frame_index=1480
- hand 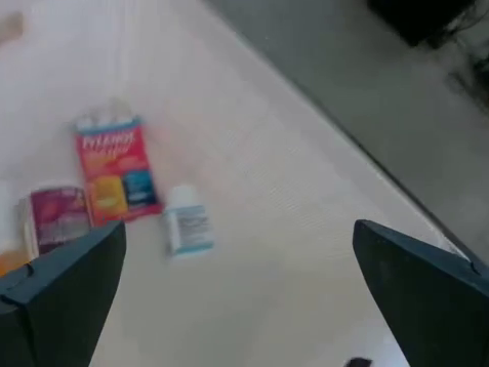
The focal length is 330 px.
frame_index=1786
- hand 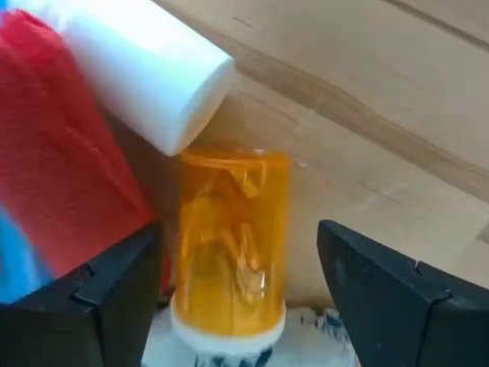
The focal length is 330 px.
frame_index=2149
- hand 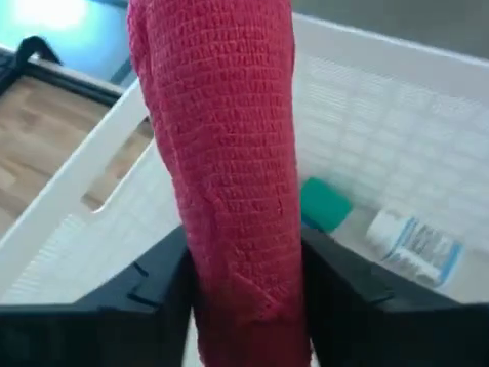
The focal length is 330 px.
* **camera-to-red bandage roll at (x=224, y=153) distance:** 7.2 centimeters
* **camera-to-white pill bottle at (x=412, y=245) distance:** 31.3 centimeters
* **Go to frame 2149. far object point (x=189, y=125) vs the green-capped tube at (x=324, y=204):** the green-capped tube at (x=324, y=204)
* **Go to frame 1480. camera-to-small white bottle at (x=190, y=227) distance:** 39.5 centimeters
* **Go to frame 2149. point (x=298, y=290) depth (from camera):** 8.3 centimeters
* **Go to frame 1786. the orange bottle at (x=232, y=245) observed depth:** 11.4 centimeters
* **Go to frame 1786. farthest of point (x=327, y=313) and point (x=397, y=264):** point (x=327, y=313)
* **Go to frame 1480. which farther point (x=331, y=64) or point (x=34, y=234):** point (x=331, y=64)
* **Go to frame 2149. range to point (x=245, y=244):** 7.5 centimeters
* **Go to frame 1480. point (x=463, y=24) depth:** 273.7 centimeters
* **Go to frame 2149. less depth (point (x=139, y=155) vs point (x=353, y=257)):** point (x=353, y=257)
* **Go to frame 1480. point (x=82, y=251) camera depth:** 7.7 centimeters
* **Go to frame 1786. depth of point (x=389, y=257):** 8.1 centimeters
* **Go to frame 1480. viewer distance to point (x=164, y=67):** 33.1 centimeters
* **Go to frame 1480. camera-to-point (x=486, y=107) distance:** 267.5 centimeters
